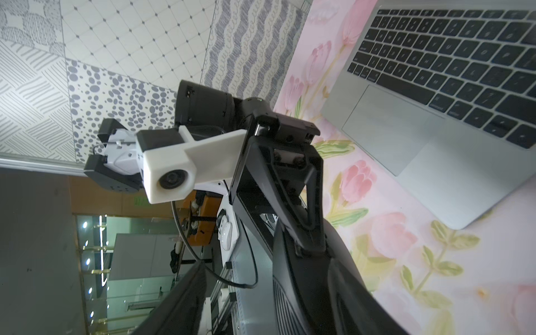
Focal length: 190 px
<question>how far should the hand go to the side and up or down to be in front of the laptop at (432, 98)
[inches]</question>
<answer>8.4 inches right / 2.0 inches up</answer>
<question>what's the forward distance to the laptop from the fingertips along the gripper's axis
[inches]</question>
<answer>7.5 inches</answer>
